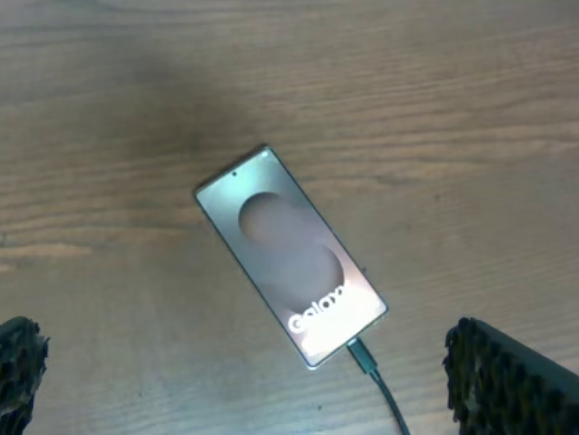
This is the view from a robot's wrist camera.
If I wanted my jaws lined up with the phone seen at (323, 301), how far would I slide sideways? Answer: Right 5.7 centimeters
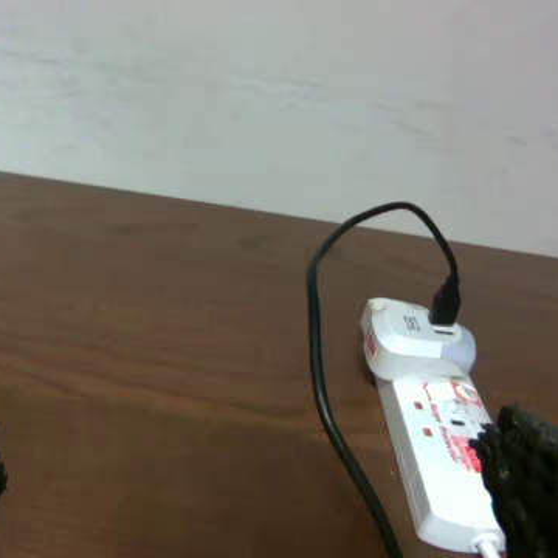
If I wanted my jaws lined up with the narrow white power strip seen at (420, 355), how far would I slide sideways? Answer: Right 13.2 centimeters
